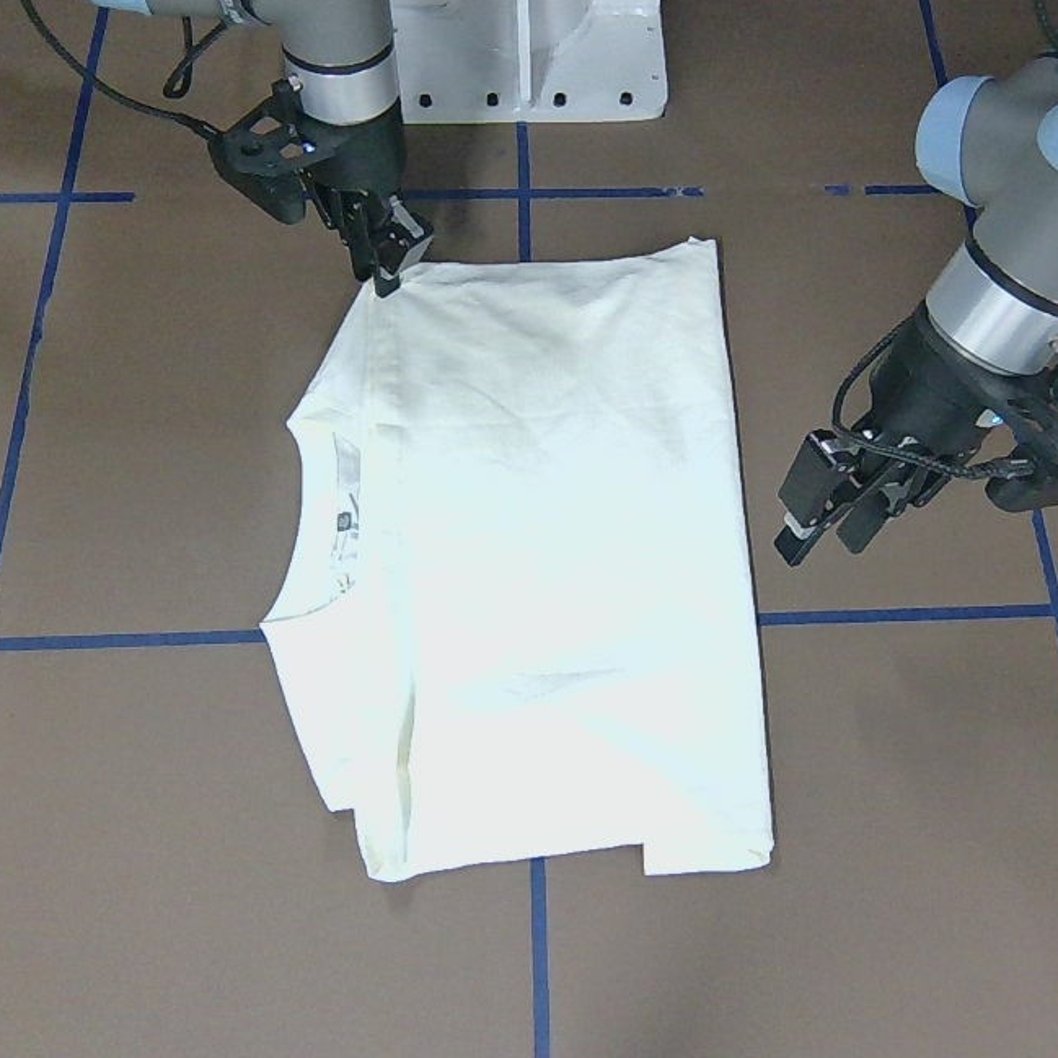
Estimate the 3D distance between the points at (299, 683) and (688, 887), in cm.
30.7
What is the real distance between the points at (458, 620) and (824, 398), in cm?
34.7
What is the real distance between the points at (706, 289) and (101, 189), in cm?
53.0
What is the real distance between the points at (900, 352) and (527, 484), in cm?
34.3
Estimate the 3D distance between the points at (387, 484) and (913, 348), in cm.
42.6
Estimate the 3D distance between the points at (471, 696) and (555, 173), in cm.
48.5
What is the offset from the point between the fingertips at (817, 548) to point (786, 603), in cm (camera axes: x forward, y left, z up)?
12.0, 0.1, -4.9
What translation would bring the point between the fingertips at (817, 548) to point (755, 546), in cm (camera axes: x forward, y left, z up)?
13.4, 2.3, -0.7
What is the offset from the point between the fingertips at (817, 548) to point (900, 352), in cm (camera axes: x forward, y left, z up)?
-10.9, -2.6, 11.5
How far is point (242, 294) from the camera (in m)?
0.948
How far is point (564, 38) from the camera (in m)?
1.044
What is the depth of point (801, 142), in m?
1.037
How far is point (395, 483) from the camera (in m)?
0.869
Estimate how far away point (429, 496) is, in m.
0.872
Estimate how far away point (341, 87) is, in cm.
75.2
